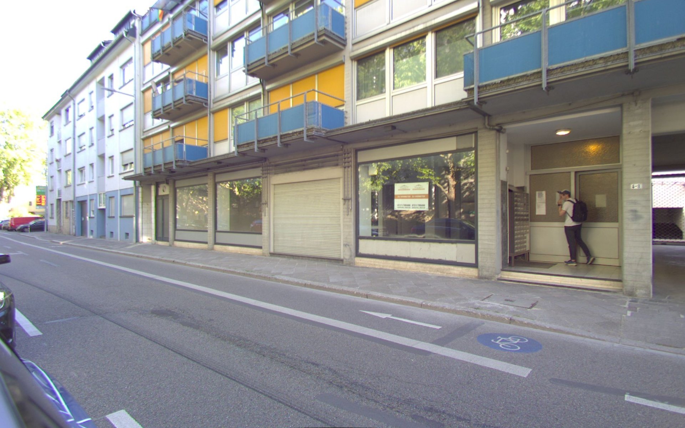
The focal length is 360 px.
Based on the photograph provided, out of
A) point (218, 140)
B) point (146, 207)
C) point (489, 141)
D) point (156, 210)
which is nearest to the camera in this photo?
point (489, 141)

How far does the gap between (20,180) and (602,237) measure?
324ft

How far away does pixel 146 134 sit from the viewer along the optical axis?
20.8 m

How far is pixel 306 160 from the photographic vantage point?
11.8 meters

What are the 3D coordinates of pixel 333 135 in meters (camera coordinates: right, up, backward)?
(-0.11, 2.03, -9.57)

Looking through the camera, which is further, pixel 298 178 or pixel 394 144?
pixel 298 178

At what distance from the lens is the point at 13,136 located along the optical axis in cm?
7621

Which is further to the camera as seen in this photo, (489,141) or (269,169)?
(269,169)

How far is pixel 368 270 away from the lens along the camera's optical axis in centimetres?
965

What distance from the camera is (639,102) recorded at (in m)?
6.23

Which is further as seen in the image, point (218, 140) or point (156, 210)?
point (156, 210)

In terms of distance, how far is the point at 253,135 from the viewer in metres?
11.3

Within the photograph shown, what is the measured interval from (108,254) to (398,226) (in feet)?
49.4

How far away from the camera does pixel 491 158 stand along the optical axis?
7814 millimetres

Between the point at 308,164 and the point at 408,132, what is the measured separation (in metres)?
3.79

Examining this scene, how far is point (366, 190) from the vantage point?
10.8m

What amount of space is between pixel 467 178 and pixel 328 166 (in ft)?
27.5

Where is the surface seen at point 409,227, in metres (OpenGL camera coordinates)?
(4.11, -0.82, -20.36)

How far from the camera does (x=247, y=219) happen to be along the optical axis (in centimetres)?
2175

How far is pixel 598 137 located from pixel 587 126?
1.07 meters

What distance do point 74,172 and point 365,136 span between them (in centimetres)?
3244

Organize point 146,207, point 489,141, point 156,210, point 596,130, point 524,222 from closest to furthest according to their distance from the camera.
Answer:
point 489,141
point 596,130
point 524,222
point 156,210
point 146,207

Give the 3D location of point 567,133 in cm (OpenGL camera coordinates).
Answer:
(563, 187, -870)
